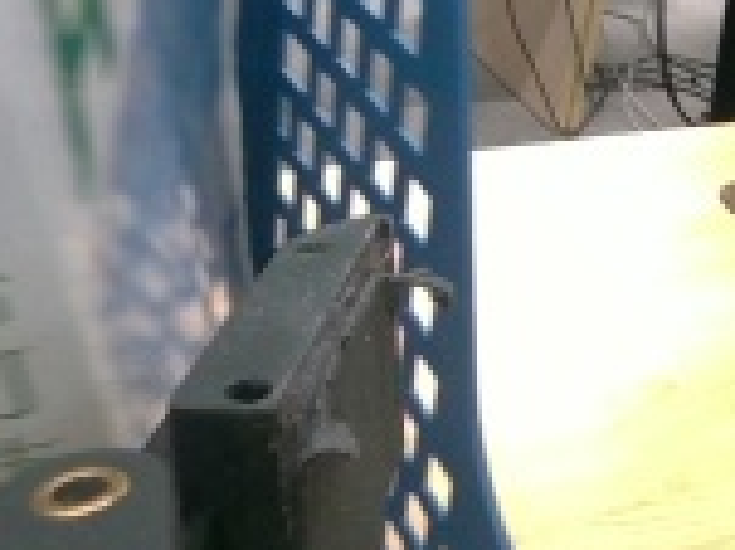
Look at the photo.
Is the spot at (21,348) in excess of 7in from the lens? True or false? False
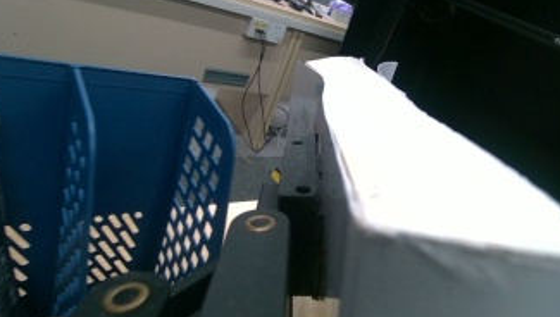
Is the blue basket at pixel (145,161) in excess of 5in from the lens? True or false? True
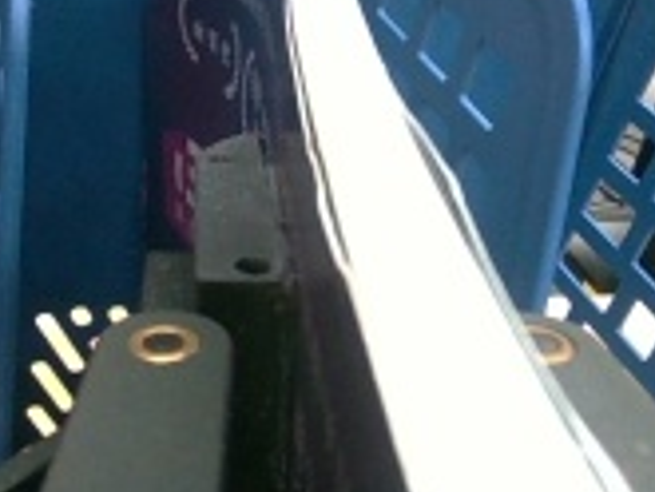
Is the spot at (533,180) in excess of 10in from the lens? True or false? False
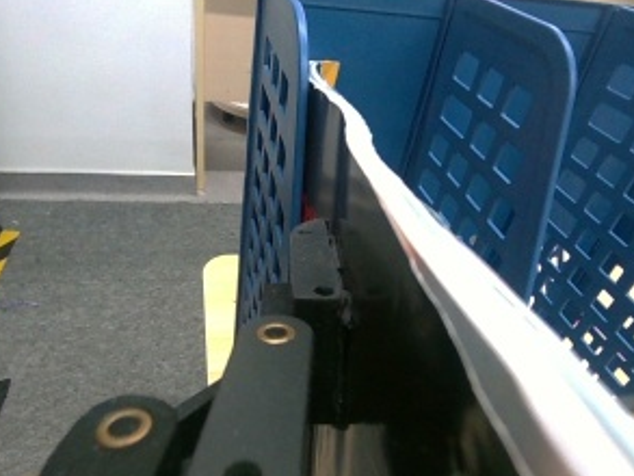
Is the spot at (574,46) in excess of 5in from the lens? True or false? True
